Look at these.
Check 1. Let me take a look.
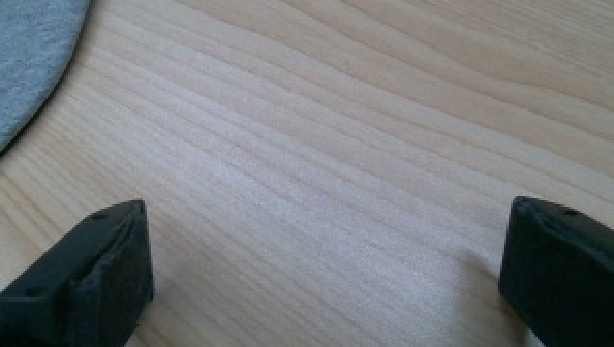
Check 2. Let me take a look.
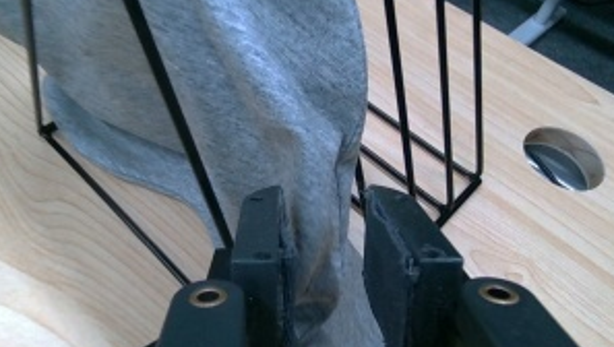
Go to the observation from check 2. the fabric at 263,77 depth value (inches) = 4.6
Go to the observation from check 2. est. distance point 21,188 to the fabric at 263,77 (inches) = 6.8
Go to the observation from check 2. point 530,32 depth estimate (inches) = 57.0
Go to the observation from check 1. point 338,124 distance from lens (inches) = 4.9
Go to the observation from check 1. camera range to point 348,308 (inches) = 3.9
